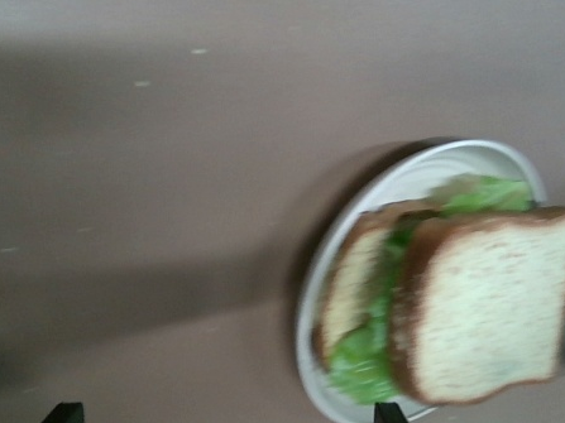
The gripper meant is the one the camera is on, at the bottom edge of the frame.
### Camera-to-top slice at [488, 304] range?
Roughly 26.0 cm.

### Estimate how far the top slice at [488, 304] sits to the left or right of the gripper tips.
About 13.1 cm to the right.

